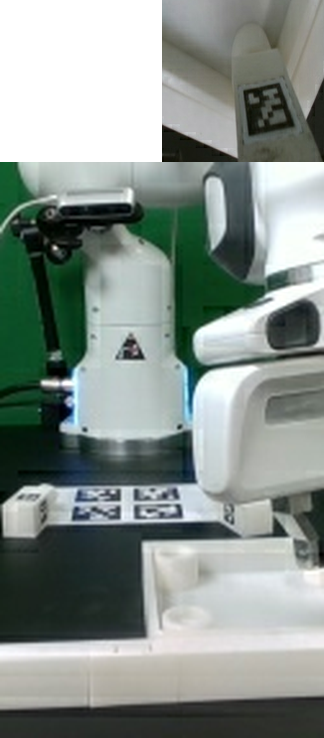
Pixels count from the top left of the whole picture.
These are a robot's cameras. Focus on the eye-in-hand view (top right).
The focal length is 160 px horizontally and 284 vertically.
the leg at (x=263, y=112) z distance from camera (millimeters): 77
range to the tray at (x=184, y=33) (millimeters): 133
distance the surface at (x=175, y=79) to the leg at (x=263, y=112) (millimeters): 73
